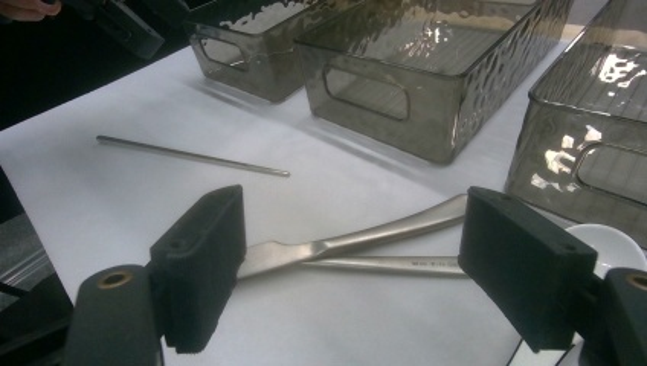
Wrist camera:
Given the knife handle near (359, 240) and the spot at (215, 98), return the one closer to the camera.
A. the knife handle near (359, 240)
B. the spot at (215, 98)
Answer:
A.
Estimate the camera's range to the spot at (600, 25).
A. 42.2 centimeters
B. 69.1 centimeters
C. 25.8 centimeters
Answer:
C.
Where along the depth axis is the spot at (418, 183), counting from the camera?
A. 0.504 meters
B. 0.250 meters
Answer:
B.
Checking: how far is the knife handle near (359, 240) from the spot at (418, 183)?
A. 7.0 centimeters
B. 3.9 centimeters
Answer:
A.
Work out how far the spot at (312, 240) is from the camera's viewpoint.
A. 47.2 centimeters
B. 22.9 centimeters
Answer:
B.
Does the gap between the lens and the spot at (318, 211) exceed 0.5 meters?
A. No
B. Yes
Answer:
A.
